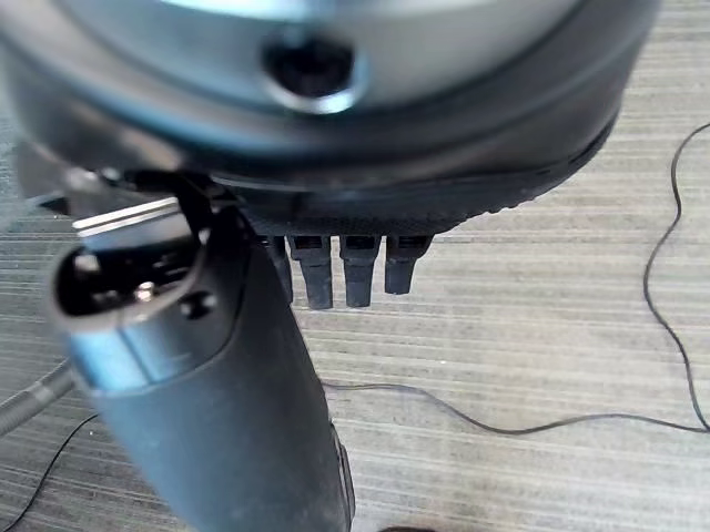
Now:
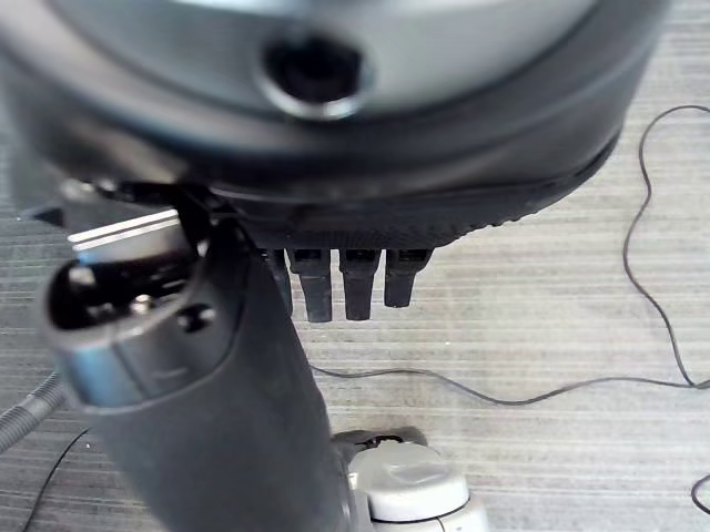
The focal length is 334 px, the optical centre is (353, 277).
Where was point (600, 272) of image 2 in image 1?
[616, 297]
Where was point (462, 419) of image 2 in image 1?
[451, 443]
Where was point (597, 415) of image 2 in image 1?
[599, 452]
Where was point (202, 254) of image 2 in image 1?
on the gripper
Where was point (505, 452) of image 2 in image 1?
[494, 483]
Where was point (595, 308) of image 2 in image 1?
[607, 337]
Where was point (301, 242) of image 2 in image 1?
on the gripper
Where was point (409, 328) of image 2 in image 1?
[405, 344]
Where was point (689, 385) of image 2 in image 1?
[706, 429]
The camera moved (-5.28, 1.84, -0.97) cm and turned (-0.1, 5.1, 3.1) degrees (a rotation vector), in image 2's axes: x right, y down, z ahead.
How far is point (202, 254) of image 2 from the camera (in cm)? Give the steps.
Match in image 1: it moves with the camera, so can't triangulate
Estimated depth ~ 5.5 cm
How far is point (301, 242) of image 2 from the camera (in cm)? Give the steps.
Match in image 1: it moves with the camera, so can't triangulate
Estimated depth ~ 8.1 cm
